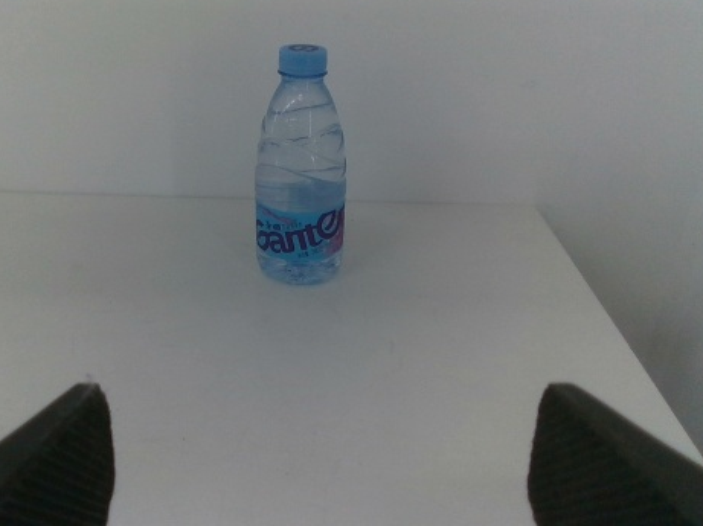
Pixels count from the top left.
Prompt: Robot, is the bottle at (302,162) under 6 inches from your finger tips? Yes or no?
Response: No

